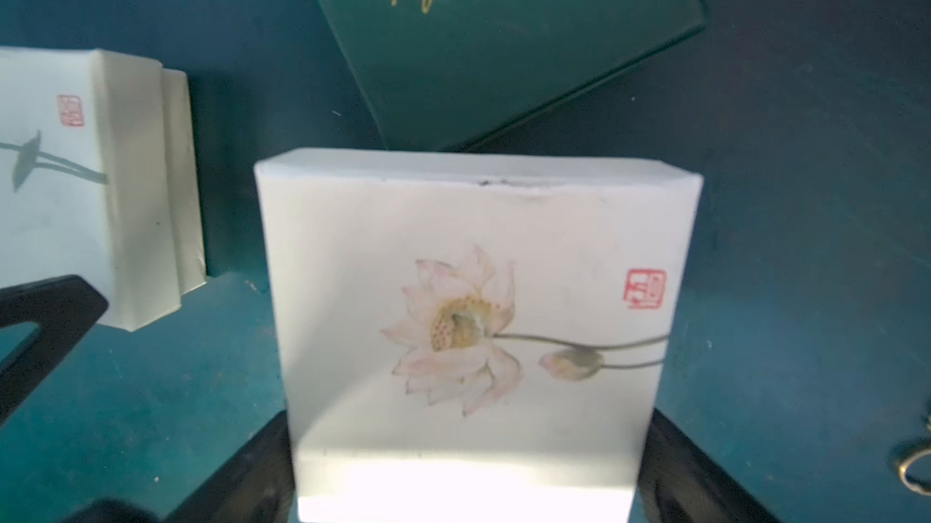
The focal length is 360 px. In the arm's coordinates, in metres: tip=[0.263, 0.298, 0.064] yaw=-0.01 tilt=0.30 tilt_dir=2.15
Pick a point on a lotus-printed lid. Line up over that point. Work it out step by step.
Lotus-printed lid: at (474, 325)
Going straight down, the gripper lands at: (458, 443)
Gap right in the picture ≈ 0.005 m
Gap up in the picture ≈ 0.036 m
Picture right, in the arm's axes = (cos(yaw), sin(yaw)) = (cos(-0.01), sin(-0.01)) = (1.000, -0.010)
Picture up, in the arm's axes = (-sin(yaw), cos(yaw)) = (0.010, 1.000)
Move = gap right × picture right + gap up × picture up = 0.005 × (1.000, -0.010) + 0.036 × (0.010, 1.000) = (0.005, 0.036) m
Goal = tip + move = (0.263, 0.298) + (0.005, 0.036) = (0.268, 0.334) m
Length of the move = √(0.005² + 0.036²) = 0.036 m
Lined up before the move (within 0.02 m)? 0.036 ≥ 0.02, so no
